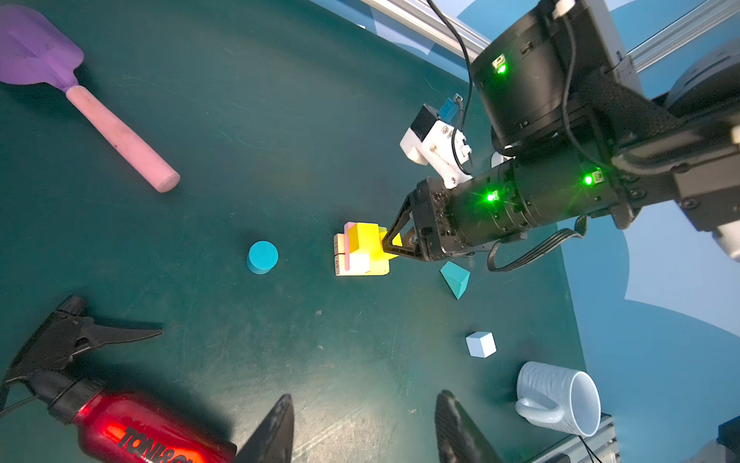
(1) Which is closer to the gripper's fingertips, the teal house-shape or the red spray bottle?
Solution: red spray bottle
(2) Of the teal cylinder and the pale-blue cube @ [480, 343], which one is farther from the gripper's fingertips?
Solution: pale-blue cube
